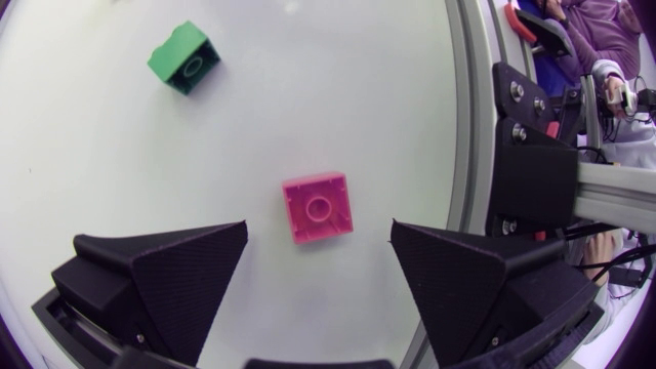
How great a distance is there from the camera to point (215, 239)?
0.259 ft

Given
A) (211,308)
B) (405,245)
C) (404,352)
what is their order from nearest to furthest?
(211,308)
(405,245)
(404,352)

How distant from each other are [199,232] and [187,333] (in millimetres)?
38

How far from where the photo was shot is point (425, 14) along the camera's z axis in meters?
0.159

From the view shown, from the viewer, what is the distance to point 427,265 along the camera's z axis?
0.075m

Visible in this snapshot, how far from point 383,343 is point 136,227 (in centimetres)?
21.5

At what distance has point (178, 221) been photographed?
143mm

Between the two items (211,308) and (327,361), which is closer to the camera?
(211,308)

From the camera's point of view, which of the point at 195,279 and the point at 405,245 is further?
the point at 405,245

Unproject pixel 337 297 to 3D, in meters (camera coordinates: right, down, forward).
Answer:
(0.016, 0.099, 0.156)

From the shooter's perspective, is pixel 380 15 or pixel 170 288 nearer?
pixel 170 288

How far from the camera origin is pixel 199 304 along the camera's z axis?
6.4cm

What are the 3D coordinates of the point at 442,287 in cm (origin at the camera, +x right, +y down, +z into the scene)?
(4.3, 4.1, 6.4)

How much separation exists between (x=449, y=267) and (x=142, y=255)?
0.291 ft

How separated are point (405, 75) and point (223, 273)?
171 mm

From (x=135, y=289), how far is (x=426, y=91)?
19.9 centimetres

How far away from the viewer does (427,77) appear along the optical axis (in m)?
0.160

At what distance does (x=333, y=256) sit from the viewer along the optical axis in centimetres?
15.5

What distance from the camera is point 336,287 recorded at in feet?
0.511

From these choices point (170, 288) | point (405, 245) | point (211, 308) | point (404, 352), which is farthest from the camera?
point (404, 352)

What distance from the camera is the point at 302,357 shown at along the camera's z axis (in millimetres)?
142

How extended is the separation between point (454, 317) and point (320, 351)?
141mm

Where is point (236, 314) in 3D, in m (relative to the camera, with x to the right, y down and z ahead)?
(-0.063, 0.116, 0.148)
